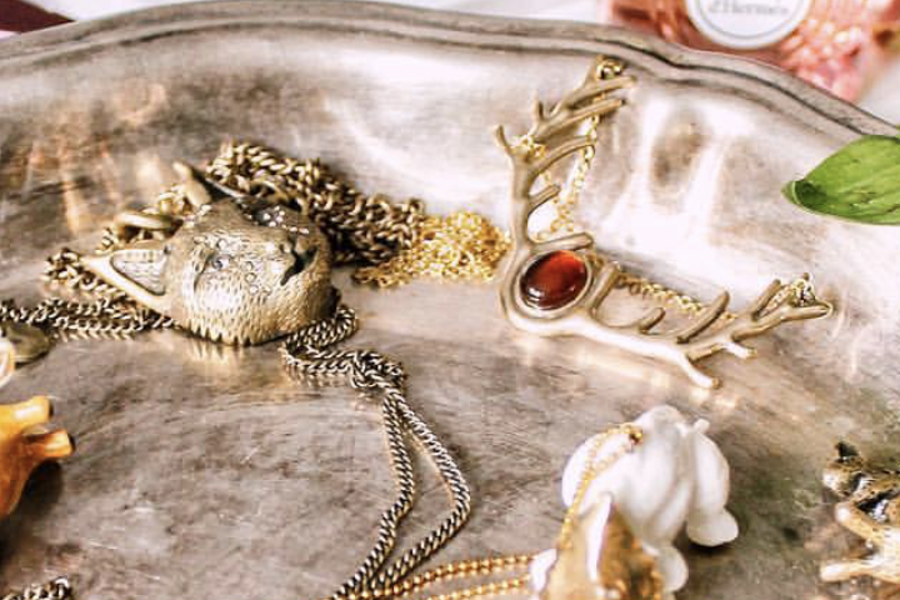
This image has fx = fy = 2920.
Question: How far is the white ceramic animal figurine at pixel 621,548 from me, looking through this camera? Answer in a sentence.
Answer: The white ceramic animal figurine at pixel 621,548 lies at roughly 41.9 cm from the camera.

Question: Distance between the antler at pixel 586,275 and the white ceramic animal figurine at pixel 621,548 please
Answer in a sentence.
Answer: The 3D distance between the antler at pixel 586,275 and the white ceramic animal figurine at pixel 621,548 comes to 7.7 cm.

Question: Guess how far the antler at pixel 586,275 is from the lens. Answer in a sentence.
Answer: Measured from the camera, the antler at pixel 586,275 is 48.5 cm away.

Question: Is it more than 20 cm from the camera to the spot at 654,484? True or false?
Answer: True.

